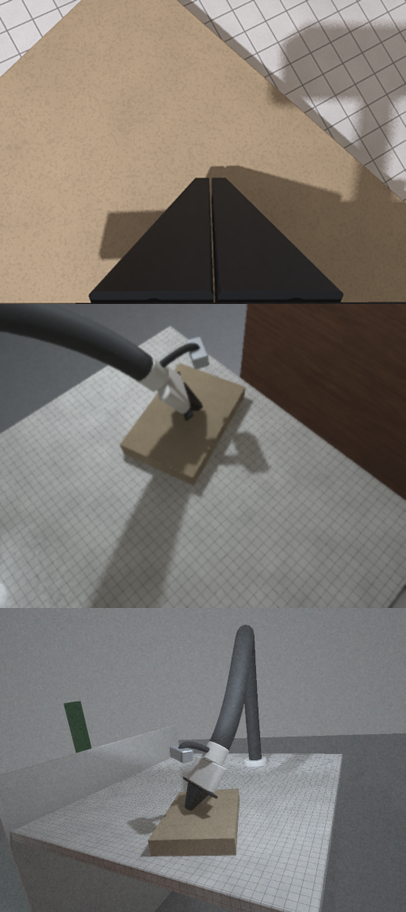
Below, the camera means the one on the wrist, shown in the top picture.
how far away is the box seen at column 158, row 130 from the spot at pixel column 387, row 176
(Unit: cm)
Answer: About 14.8 cm
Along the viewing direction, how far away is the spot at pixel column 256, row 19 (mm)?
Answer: About 181 mm
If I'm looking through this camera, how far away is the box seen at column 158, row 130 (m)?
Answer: About 0.132 m
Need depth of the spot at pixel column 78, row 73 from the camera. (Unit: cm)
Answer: About 13.1 cm
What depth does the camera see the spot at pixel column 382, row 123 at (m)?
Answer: About 0.182 m
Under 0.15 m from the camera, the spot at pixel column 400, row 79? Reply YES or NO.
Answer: NO
